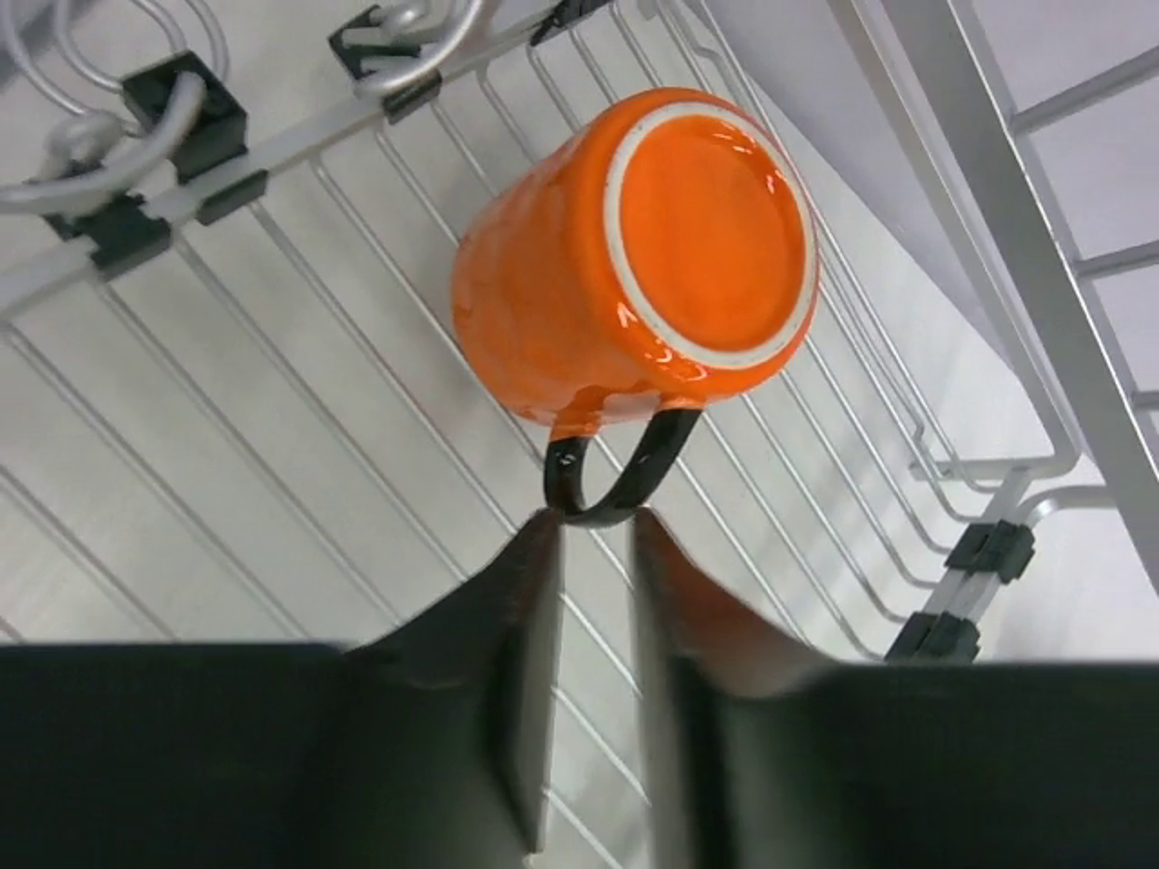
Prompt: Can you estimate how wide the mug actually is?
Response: 11.6 cm

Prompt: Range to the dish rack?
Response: 24.1 cm

